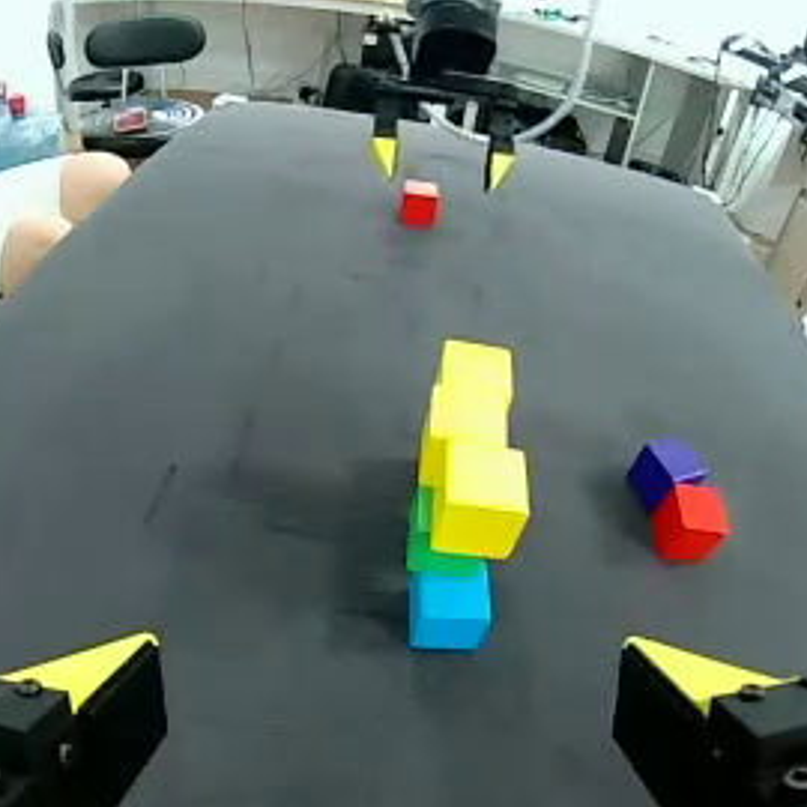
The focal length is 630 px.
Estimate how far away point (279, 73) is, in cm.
260.7
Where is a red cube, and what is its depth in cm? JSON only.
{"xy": [694, 521], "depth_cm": 30.1}
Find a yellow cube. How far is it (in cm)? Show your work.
Pixel: (482, 506)
Edge pixels: (477, 554), (486, 444)
Apparent size = sqrt((486 - 477)^2 + (554 - 444)^2) = 110 px
Real size: about 4.1 cm
Depth = focal length * real size / apparent size = 630 * 4.1 / 110 = 23.5 cm
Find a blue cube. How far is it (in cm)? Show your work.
Pixel: (449, 605)
Edge pixels: (410, 605), (491, 605)
Apparent size = 491 - 410 = 81 px
Real size: about 3.4 cm
Depth = focal length * real size / apparent size = 630 * 3.4 / 81 = 26.4 cm
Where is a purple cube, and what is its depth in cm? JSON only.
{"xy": [668, 461], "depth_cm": 32.9}
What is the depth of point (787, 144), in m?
1.927
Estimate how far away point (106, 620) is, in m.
0.251
